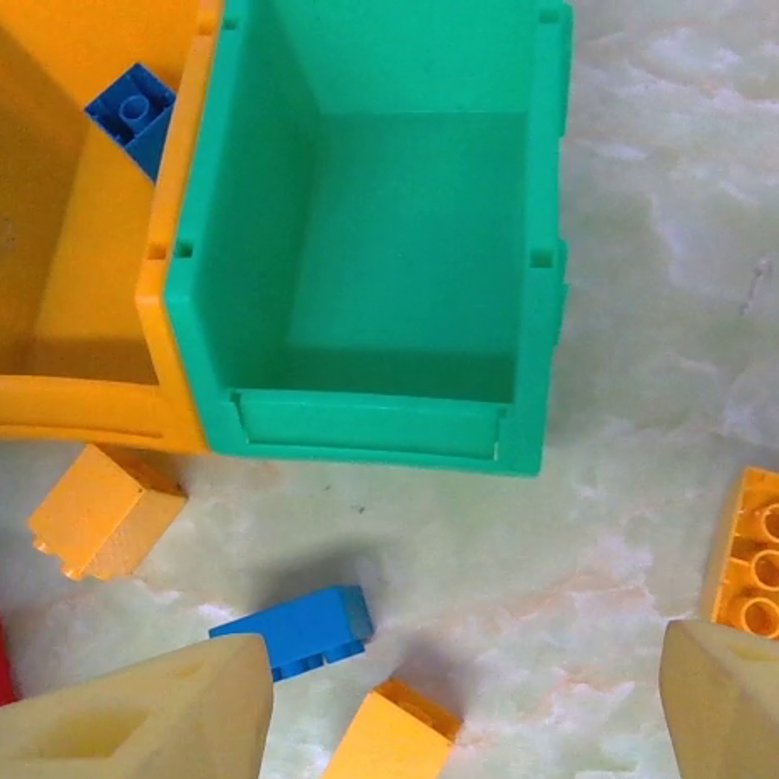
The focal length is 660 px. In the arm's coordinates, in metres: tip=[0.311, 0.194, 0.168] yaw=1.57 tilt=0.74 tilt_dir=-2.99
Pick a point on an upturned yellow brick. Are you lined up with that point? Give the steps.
Upturned yellow brick: pixel (771, 553)
Going straight down, the gripper lands at: (522, 623)
Error right in the image ≈ 0.086 m
Error up in the image ≈ 0.022 m
Image right, in the arm's axes = (cos(yaw), sin(yaw)) = (cos(1.57), sin(1.57)) = (0.001, 1.000)
Image up, in the arm's axes = (-sin(yaw), cos(yaw)) = (-1.000, 0.001)
Move = error right * image right + error up * image up = 0.086 * (0.001, 1.000) + 0.022 * (-1.000, 0.001) = (-0.022, 0.086) m
Goal = tip + move = (0.311, 0.194) + (-0.022, 0.086) = (0.289, 0.280) m
Length of the move = sqrt((-0.022)^2 + 0.086^2) = 0.089 m
Lined up (within 0.02 m)? 0.089 >= 0.02, so no
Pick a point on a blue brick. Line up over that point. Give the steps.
Blue brick: pixel (129, 109)
Going straight down, the gripper lands at: (522, 623)
Error right in the image ≈ -0.152 m
Error up in the image ≈ 0.210 m
Image right, in the arm's axes = (cos(yaw), sin(yaw)) = (cos(1.57), sin(1.57)) = (0.001, 1.000)
Image up, in the arm's axes = (-sin(yaw), cos(yaw)) = (-1.000, 0.001)
Move = error right * image right + error up * image up = -0.152 * (0.001, 1.000) + 0.210 * (-1.000, 0.001) = (-0.210, -0.152) m
Goal = tip + move = (0.311, 0.194) + (-0.210, -0.152) = (0.101, 0.042) m
Length of the move = sqrt((-0.210)^2 + (-0.152)^2) = 0.259 m
Already lined up (within 0.02 m)? 0.259 >= 0.02, so no
